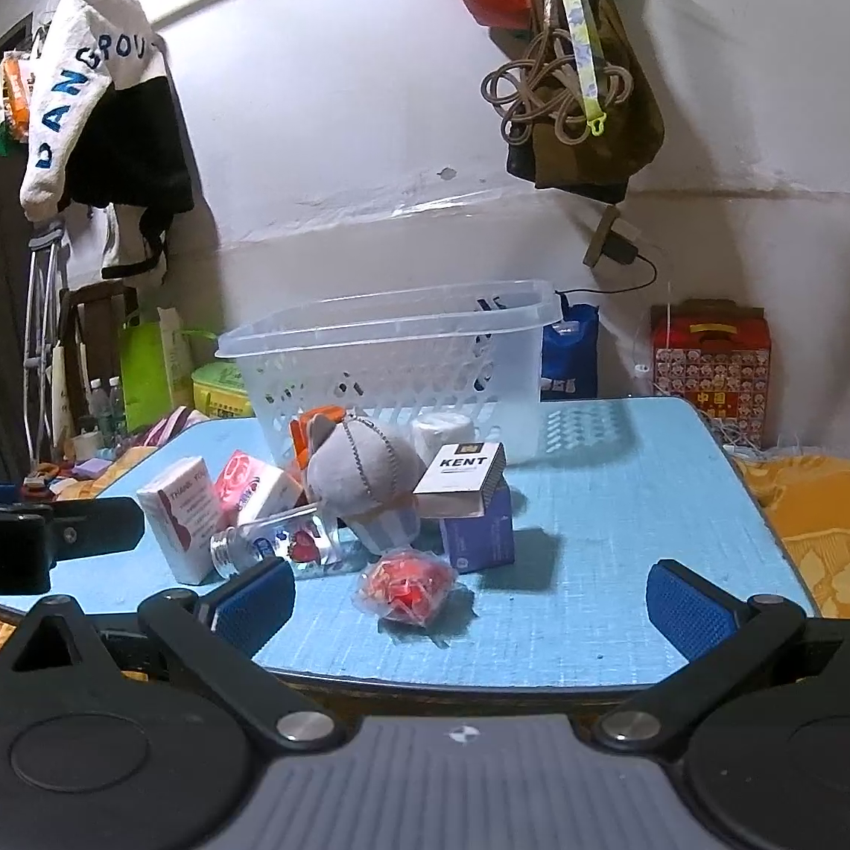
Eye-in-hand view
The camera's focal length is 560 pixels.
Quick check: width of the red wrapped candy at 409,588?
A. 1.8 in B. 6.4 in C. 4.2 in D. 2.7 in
A. 1.8 in
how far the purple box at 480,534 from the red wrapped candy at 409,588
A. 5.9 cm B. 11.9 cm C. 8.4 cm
A. 5.9 cm
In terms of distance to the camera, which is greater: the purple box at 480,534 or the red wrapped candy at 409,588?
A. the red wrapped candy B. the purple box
B. the purple box
